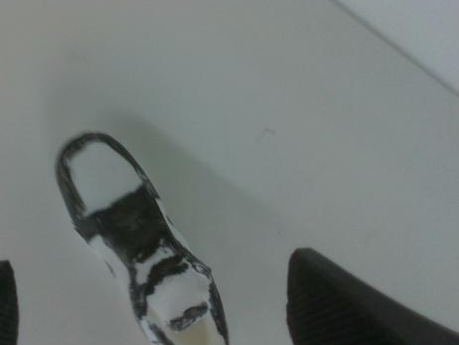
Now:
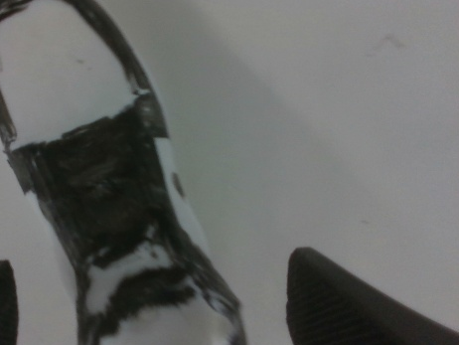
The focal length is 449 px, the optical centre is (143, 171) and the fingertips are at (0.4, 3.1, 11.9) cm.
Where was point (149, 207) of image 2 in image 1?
[158, 230]
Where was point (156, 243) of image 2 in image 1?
[165, 246]
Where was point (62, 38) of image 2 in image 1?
[107, 157]
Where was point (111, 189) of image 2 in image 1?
[138, 225]
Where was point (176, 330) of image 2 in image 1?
[182, 285]
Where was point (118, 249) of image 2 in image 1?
[147, 253]
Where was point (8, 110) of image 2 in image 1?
[80, 197]
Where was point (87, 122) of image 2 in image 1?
[121, 195]
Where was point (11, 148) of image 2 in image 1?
[84, 215]
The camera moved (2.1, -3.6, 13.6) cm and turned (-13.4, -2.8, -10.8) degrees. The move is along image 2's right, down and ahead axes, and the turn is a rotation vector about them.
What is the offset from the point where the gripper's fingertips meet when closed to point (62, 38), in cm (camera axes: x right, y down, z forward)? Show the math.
Same point in image 1: (107, 157)
Lens distortion: small
Without the rotation = (107, 157) rotated by (13.4, 2.8, 10.8) degrees = (142, 45)
Parallax in x = 142 − 62 = 80 px
Pixels from centre = 142 − 143 = -1 px
Depth = (focal length × move right − pixels from centre × move ahead) ÷ parallax = (449 × 2.1 − (-1) × 13.6) ÷ 80 = (942.9 − (-13.6)) ÷ 80 = 956.5 ÷ 80 = 12.0 cm
Right of the camera = (x − centre x) × depth ÷ focal length = (62 − 143) × 12.0 ÷ 449 = -2.2 cm
Down from the camera = (y − centre y) × depth ÷ focal length = (38 − 171) × 12.0 ÷ 449 = -3.6 cm
Offset = (right, down, depth) − fingertips = (-2.2, -3.6, 12.0) − (0.4, 3.1, 11.9) = (-2.6, -6.7, 0.1) cm
Is that point where the fingertips would close? no
